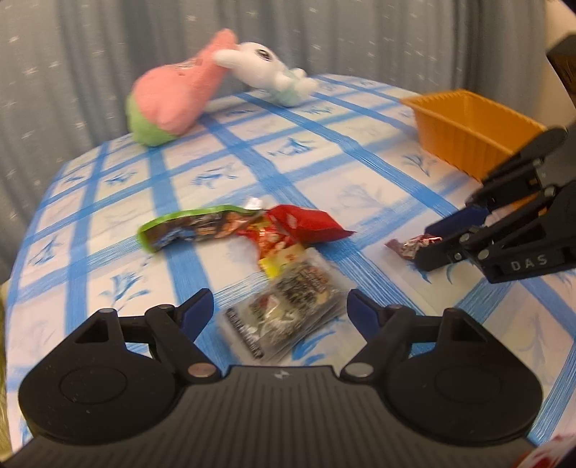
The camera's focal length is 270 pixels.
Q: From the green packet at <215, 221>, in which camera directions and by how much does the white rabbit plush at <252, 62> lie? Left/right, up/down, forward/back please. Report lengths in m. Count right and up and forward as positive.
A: 0.009, 0.260, 0.155
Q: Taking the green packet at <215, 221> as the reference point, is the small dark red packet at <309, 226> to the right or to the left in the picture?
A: right
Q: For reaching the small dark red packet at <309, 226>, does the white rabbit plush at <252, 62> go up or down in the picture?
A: down
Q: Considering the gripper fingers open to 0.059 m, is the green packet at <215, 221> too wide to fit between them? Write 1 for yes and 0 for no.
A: 0
